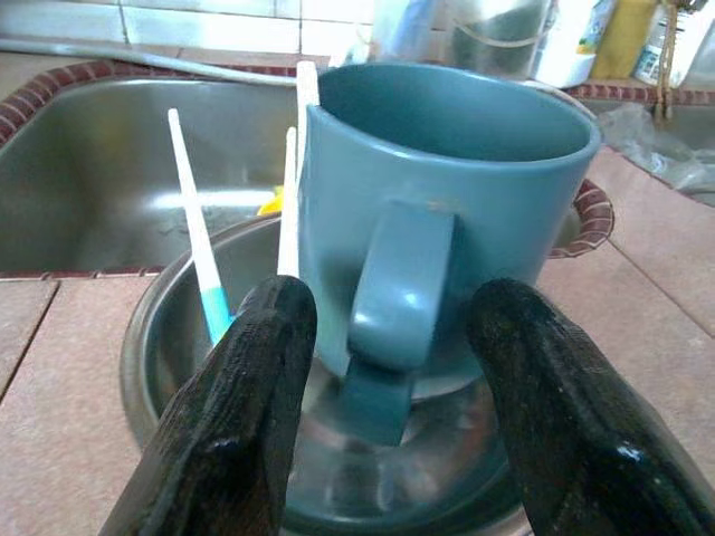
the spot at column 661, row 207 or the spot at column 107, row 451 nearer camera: the spot at column 107, row 451
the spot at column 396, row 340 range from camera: 8.3 cm
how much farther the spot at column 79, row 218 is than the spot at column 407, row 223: 30.3 cm
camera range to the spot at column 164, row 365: 14.0 cm
